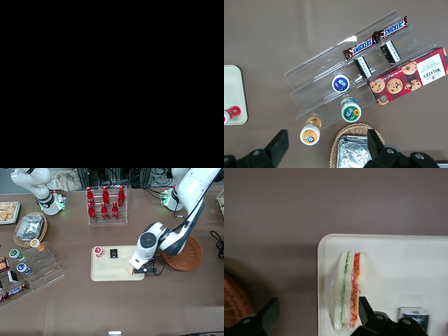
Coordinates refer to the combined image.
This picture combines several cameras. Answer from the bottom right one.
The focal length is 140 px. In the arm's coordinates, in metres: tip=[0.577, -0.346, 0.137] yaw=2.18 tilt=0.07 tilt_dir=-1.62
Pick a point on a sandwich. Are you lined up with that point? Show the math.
Sandwich: pixel (347, 288)
Going straight down, the gripper lands at: (335, 269)
Offset right in the picture ≈ 0.027 m
Offset up in the picture ≈ -0.024 m
Picture right, in the arm's axes = (cos(yaw), sin(yaw)) = (cos(2.18), sin(2.18)) = (-0.572, 0.820)
Picture up, in the arm's axes = (-sin(yaw), cos(yaw)) = (-0.820, -0.572)
Move = offset right × picture right + offset up × picture up = 0.027 × (-0.572, 0.820) + (-0.024) × (-0.820, -0.572) = (0.004, 0.036) m
New position = tip + move = (0.577, -0.346) + (0.004, 0.036) = (0.581, -0.310) m
Length of the move = √(0.004² + 0.036²) = 0.036 m
Lined up (within 0.02 m)? 0.036 ≥ 0.02, so no
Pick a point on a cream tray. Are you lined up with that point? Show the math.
Cream tray: pixel (399, 269)
Going straight down, the gripper lands at: (335, 269)
Offset right in the picture ≈ 0.144 m
Offset up in the picture ≈ -0.002 m
Picture right, in the arm's axes = (cos(yaw), sin(yaw)) = (cos(2.18), sin(2.18)) = (-0.572, 0.820)
Picture up, in the arm's axes = (-sin(yaw), cos(yaw)) = (-0.820, -0.572)
Move = offset right × picture right + offset up × picture up = 0.144 × (-0.572, 0.820) + (-0.002) × (-0.820, -0.572) = (-0.081, 0.119) m
New position = tip + move = (0.577, -0.346) + (-0.081, 0.119) = (0.496, -0.227) m
Length of the move = √((-0.081)² + 0.119²) = 0.144 m
Lined up (within 0.02 m)? 0.144 ≥ 0.02, so no
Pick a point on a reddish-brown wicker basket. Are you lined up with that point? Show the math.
Reddish-brown wicker basket: pixel (234, 302)
Going straight down, the gripper lands at: (335, 269)
Offset right in the picture ≈ -0.194 m
Offset up in the picture ≈ -0.052 m
Picture right, in the arm's axes = (cos(yaw), sin(yaw)) = (cos(2.18), sin(2.18)) = (-0.572, 0.820)
Picture up, in the arm's axes = (-sin(yaw), cos(yaw)) = (-0.820, -0.572)
Move = offset right × picture right + offset up × picture up = -0.194 × (-0.572, 0.820) + (-0.052) × (-0.820, -0.572) = (0.154, -0.129) m
New position = tip + move = (0.577, -0.346) + (0.154, -0.129) = (0.731, -0.475) m
Length of the move = √(0.154² + (-0.129)²) = 0.201 m
Lined up (within 0.02 m)? 0.201 ≥ 0.02, so no
